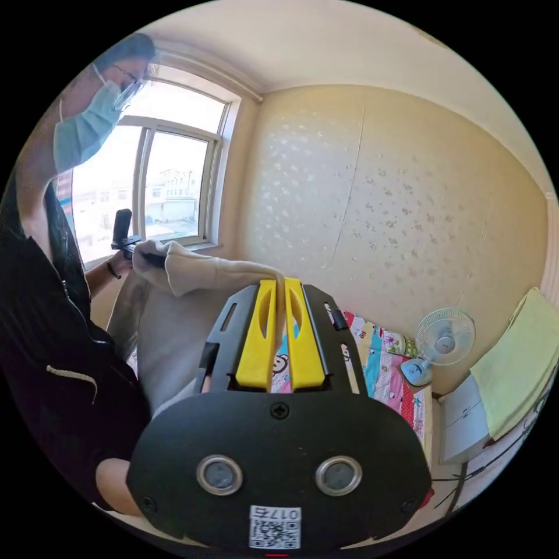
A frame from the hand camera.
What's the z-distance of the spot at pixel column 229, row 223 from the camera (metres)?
Somewhere near 1.683 metres.
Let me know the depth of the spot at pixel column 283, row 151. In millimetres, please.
Maybe 1237 millimetres.
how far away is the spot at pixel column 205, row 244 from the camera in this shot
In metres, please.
Somewhere near 1.634 metres.
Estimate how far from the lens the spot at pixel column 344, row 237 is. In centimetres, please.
Looks like 120.3 centimetres.
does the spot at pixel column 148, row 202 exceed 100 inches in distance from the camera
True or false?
False
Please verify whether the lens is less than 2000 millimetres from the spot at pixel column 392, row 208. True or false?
True
